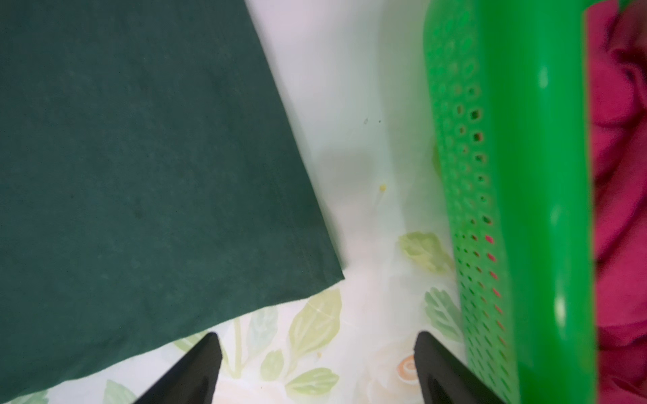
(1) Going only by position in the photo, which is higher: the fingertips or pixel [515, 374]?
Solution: the fingertips
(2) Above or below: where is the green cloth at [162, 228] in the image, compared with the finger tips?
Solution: above
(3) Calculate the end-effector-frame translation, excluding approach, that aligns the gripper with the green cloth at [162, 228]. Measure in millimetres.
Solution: left by 97, up by 16
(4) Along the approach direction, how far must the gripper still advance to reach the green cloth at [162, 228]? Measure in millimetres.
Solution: 57
